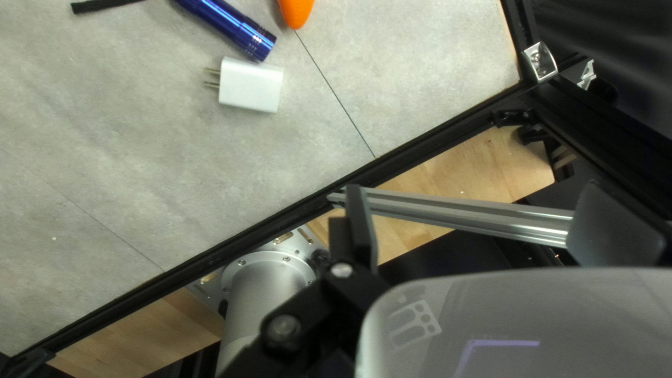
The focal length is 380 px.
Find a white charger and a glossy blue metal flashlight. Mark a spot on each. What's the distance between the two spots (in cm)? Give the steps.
White charger: pixel (250, 80), depth ≈ 32.2 cm
Glossy blue metal flashlight: pixel (255, 40), depth ≈ 30.9 cm
Offset in the image plane ≈ 3.0 cm
Depth offset = 32.2 − 30.9 = 1.3 cm
Distance = √(offset in the image plane² + depth offset²) = √(3.0² + 1.3²) = 3.3 cm
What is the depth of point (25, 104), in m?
0.345
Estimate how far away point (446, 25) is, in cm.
33.3
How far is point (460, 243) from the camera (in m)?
0.562
